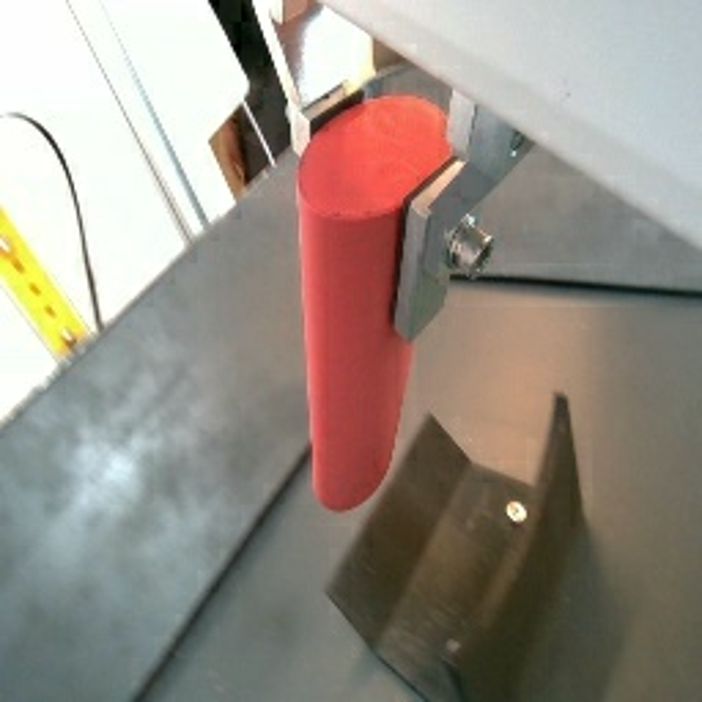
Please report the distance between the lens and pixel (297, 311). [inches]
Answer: 17.7 in.
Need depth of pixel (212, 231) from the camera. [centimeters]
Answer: 46.4 cm.
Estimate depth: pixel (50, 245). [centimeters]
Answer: 45.3 cm.
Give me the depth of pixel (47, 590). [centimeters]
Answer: 32.4 cm.
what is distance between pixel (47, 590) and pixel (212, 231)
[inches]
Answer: 11.3 in.
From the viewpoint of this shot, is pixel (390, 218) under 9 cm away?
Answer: No.
